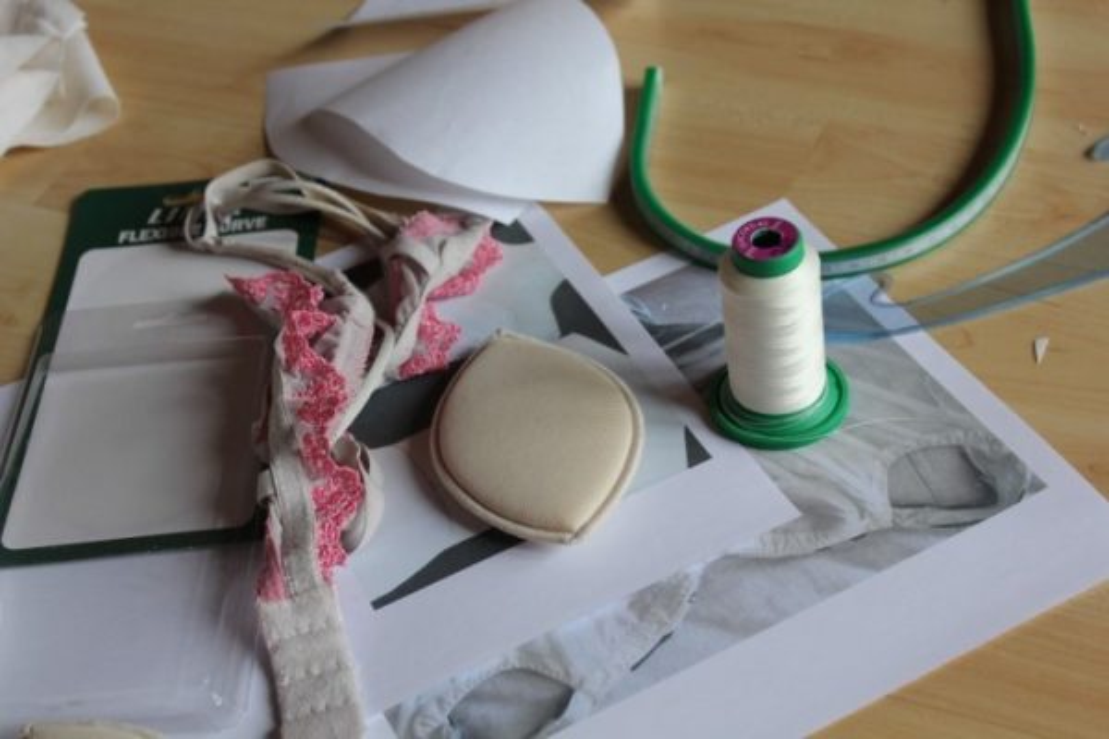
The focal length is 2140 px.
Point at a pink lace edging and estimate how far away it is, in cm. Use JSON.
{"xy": [309, 412], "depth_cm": 65.5}
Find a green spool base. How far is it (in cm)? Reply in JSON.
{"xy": [782, 424], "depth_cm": 64.9}
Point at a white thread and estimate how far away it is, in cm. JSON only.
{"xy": [775, 337], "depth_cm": 62.0}
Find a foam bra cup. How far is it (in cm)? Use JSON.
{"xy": [536, 438], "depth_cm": 64.9}
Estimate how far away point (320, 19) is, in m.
0.826
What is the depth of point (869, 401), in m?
0.658
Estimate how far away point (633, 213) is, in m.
0.733
